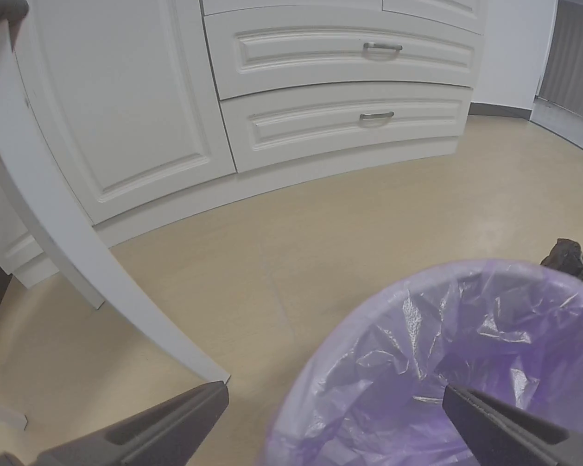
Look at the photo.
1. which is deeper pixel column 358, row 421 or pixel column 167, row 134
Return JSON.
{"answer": "pixel column 167, row 134"}
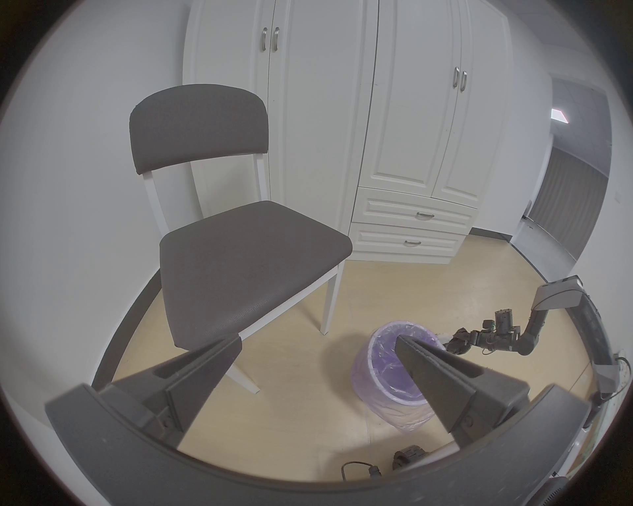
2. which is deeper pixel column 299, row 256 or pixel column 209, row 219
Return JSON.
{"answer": "pixel column 209, row 219"}
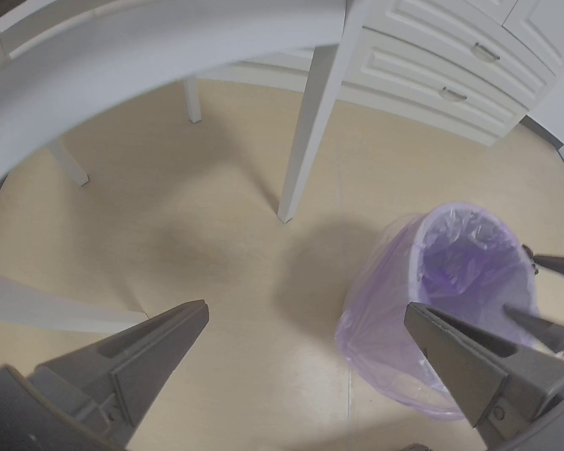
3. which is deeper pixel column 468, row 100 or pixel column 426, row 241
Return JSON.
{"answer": "pixel column 468, row 100"}
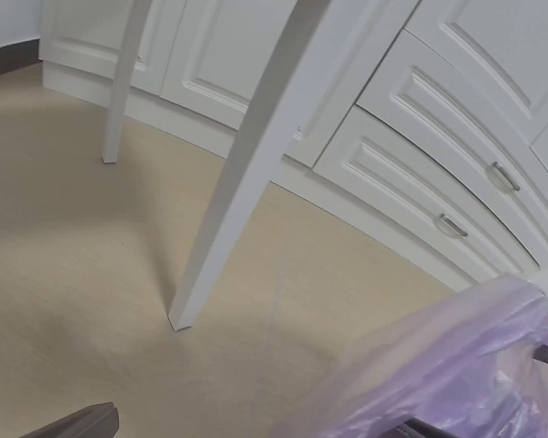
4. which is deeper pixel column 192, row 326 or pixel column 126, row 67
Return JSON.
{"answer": "pixel column 126, row 67"}
